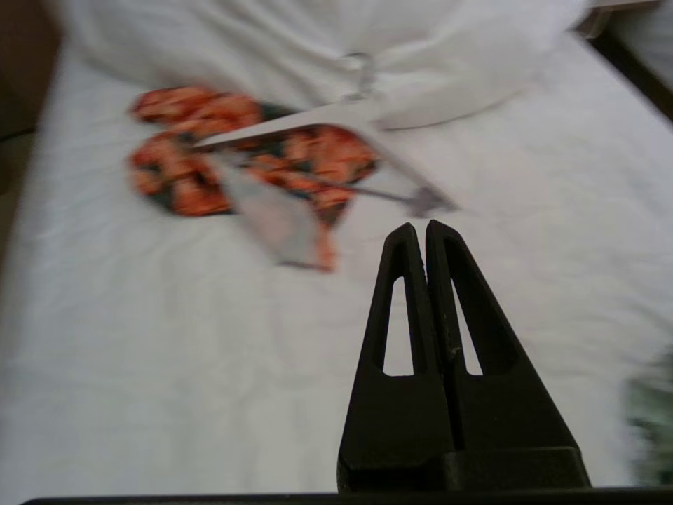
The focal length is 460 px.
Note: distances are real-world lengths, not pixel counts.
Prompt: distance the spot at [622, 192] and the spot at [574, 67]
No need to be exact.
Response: 0.40 m

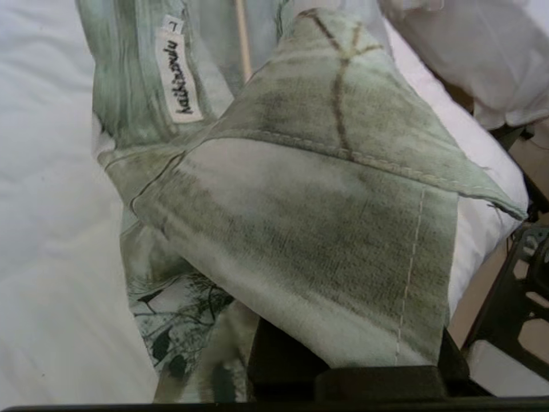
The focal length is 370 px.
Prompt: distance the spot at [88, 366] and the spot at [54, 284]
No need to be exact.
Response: 0.07 m

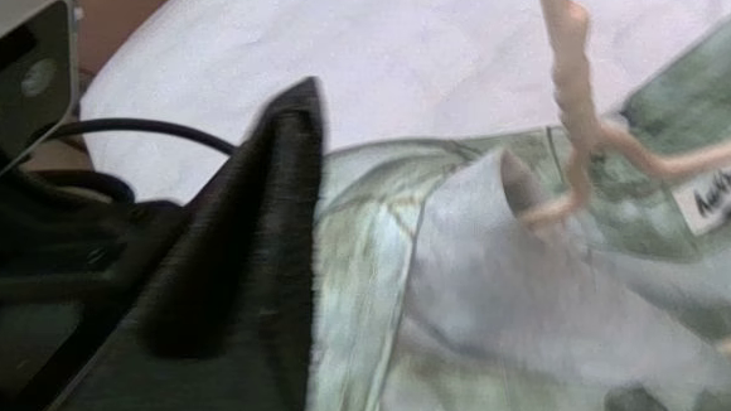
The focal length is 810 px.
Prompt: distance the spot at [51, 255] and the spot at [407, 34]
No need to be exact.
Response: 0.47 m

